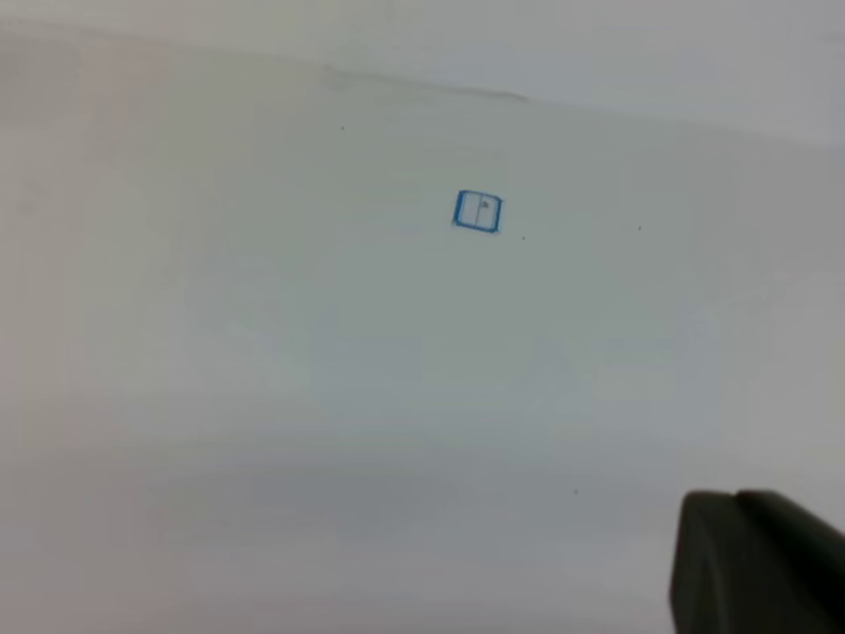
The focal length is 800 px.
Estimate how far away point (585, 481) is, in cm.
33.9
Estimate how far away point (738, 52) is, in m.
0.581
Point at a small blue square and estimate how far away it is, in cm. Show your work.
Position in the image: (479, 210)
Endpoints: (457, 206), (500, 216)
Size in pixels = √((500 - 457)² + (216 - 206)²) = 44 px
Actual size ≈ 2.5 cm
Depth = focal length × actual size / size in pixels = 800 × 2.5 / 44 = 45.5 cm
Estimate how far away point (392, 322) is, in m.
0.384
